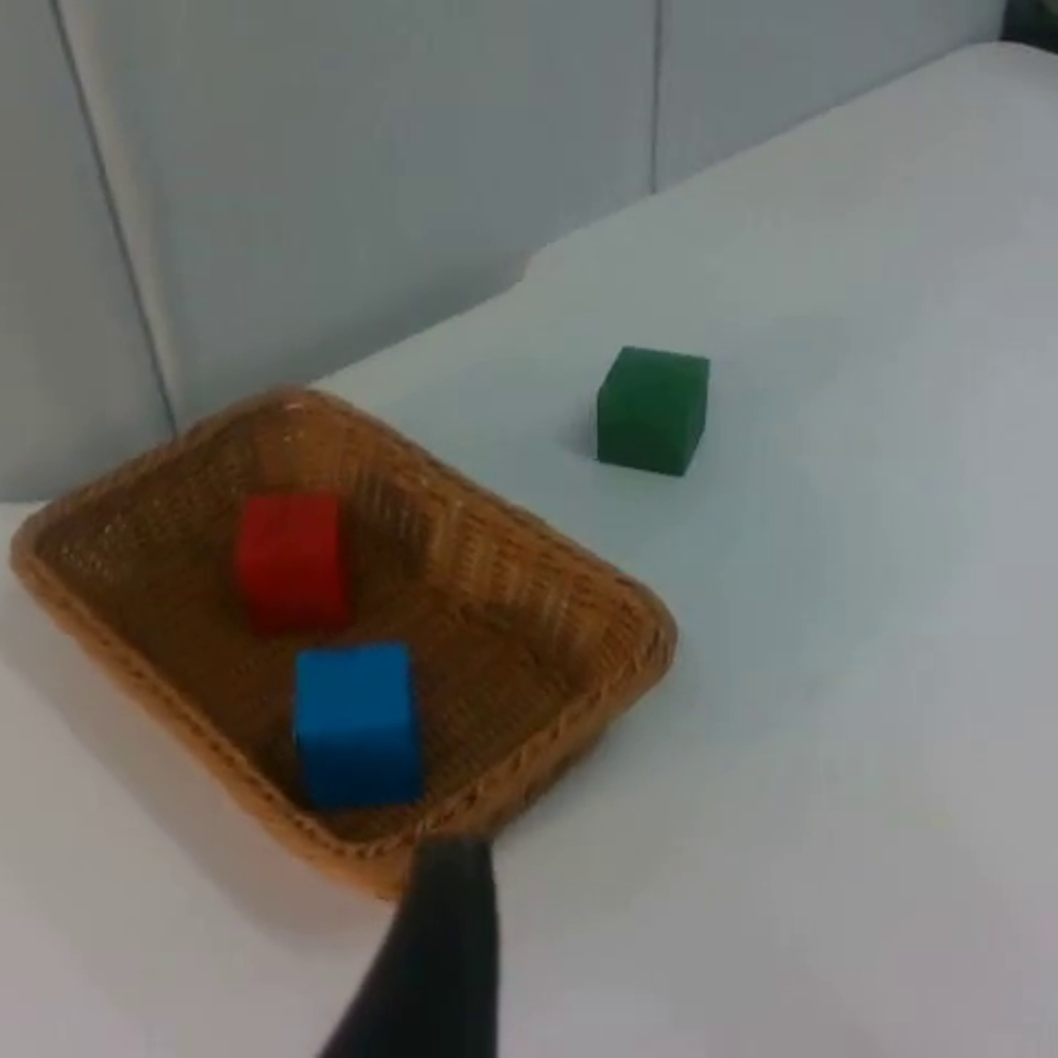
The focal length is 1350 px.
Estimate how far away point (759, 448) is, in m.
0.757
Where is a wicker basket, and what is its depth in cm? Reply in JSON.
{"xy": [532, 640], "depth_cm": 63.9}
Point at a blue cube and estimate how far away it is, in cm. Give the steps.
Pixel: (355, 715)
Opposite edges: (347, 649), (364, 805)
Size in pixels = sqrt((364 - 347)^2 + (805 - 649)^2) = 157 px
Real size ≈ 6.6 cm
Depth = focal length * real size / size in pixels = 1350 * 6.6 / 157 = 56.8 cm
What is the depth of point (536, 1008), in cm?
51.9
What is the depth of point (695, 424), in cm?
73.5
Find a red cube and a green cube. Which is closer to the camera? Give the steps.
Red cube: at (292, 578), depth ≈ 63.8 cm
Green cube: at (655, 391), depth ≈ 72.3 cm
Depths: 63.8 < 72.3
Closer: red cube
